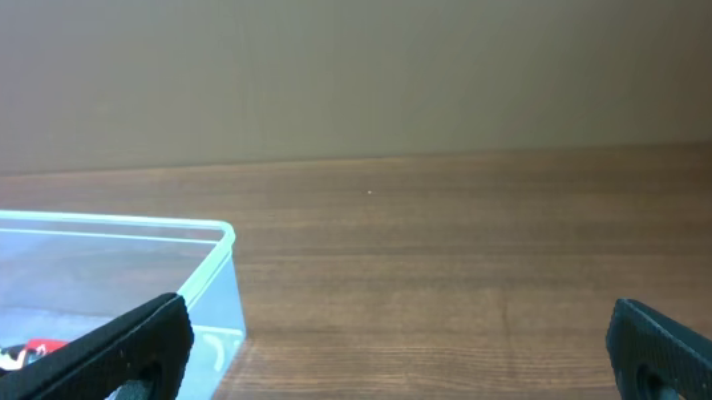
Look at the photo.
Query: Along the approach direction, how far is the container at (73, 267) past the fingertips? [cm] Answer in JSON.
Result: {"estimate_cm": 21.9}
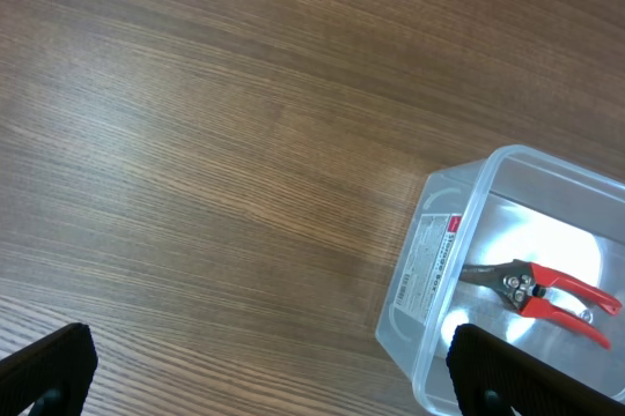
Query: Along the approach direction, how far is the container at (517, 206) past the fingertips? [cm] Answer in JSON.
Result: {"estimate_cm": 24.8}
